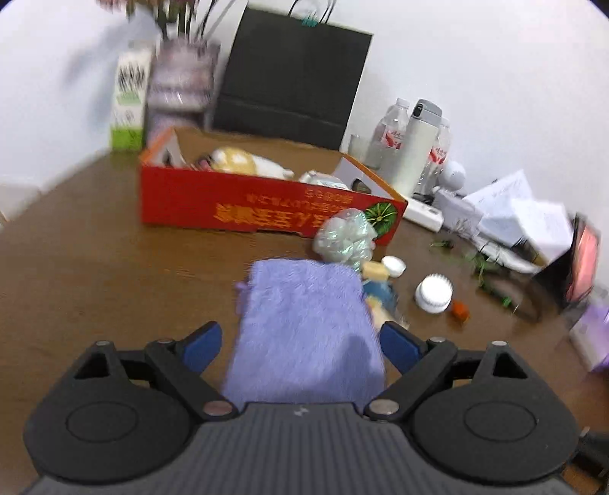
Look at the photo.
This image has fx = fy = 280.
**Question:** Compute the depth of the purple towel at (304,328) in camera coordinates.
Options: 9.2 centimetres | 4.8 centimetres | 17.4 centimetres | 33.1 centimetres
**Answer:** 17.4 centimetres

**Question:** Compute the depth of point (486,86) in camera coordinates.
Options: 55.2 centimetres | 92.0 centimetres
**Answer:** 55.2 centimetres

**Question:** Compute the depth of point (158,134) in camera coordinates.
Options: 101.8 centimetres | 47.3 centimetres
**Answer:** 47.3 centimetres

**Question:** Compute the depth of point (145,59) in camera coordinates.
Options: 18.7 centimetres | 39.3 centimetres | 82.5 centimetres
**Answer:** 39.3 centimetres

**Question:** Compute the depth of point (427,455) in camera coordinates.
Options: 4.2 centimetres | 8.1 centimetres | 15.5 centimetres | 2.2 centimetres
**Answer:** 4.2 centimetres

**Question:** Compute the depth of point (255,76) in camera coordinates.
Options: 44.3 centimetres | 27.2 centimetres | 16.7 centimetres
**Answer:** 44.3 centimetres

